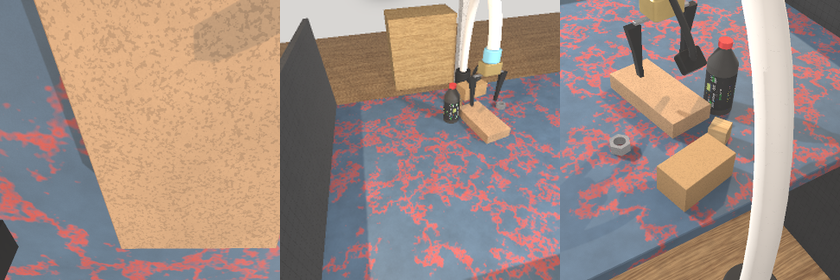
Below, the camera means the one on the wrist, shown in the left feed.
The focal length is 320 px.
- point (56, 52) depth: 5.2 inches
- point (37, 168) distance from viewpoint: 9.6 inches
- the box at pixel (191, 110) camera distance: 5.6 inches
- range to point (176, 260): 12.3 inches
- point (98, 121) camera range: 6.1 inches
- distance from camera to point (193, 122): 5.8 inches
